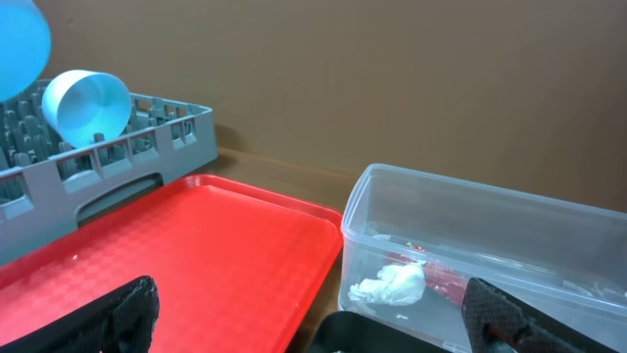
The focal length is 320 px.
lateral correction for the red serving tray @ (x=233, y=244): Left.
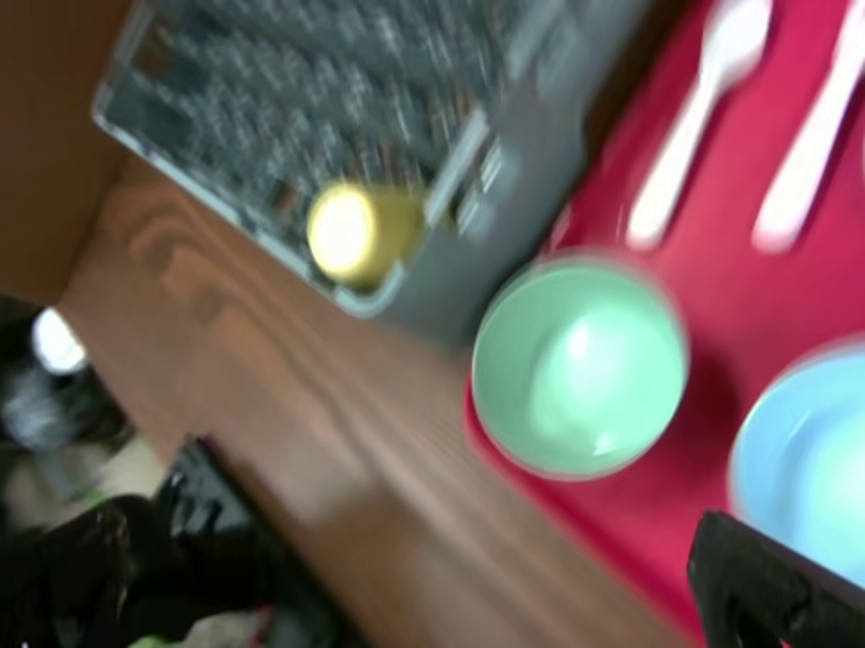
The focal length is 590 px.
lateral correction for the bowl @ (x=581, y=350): Right.
